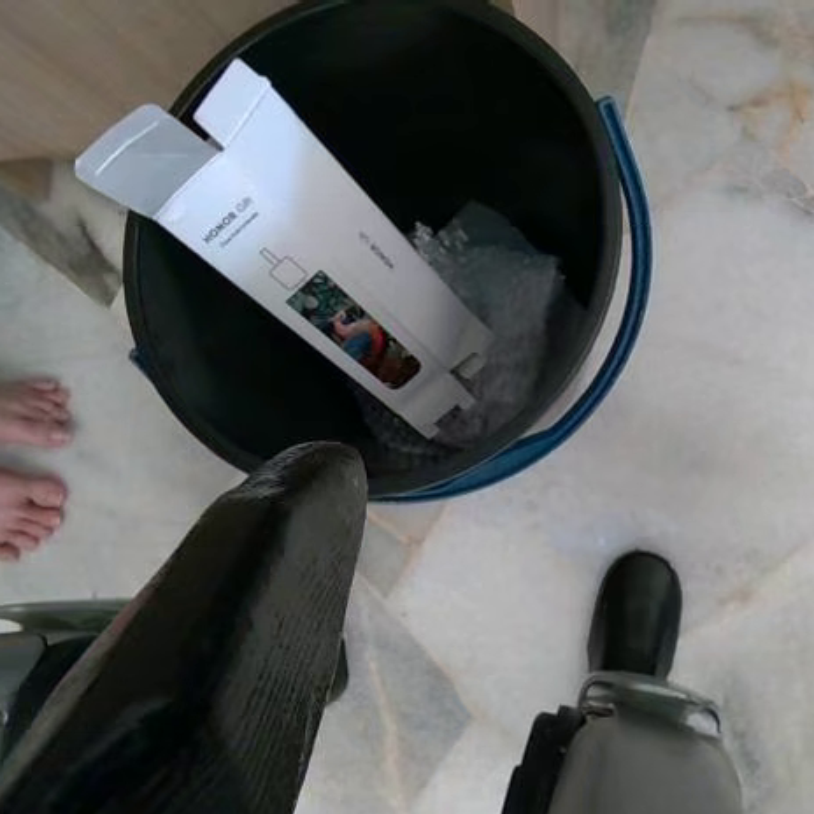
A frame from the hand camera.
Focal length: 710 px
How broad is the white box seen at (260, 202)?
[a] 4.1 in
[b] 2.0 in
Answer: a
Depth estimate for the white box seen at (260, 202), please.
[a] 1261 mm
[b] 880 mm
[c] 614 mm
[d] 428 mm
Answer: d
